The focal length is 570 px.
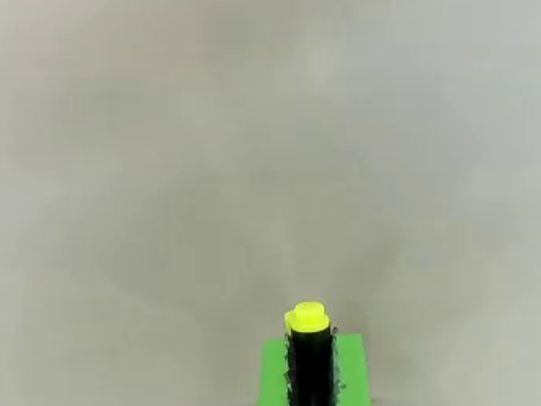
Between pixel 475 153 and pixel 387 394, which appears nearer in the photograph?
pixel 475 153

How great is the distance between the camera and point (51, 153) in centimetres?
16.6

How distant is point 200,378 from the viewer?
0.622ft

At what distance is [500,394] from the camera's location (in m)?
0.189

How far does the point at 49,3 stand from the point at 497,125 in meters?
0.137

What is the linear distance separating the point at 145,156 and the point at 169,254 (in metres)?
0.032

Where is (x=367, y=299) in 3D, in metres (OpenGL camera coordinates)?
(0.031, -0.031, -0.178)

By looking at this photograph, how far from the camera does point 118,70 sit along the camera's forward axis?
0.157 metres

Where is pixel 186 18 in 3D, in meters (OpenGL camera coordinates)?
(-0.024, 0.052, -0.152)

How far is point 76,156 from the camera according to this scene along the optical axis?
0.166 m

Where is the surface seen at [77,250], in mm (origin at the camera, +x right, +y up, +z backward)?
(-62, -15, -175)

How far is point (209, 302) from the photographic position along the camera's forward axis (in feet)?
0.591

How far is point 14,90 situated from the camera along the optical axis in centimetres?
16.0

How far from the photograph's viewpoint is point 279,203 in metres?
0.169

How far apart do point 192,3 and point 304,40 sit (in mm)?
33

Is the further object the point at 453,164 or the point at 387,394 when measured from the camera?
the point at 387,394

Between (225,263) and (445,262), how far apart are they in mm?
70

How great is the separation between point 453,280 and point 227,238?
7.4cm

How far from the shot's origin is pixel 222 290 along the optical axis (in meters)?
0.178

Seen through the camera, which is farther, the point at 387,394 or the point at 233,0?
the point at 387,394

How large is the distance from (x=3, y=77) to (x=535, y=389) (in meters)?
0.213
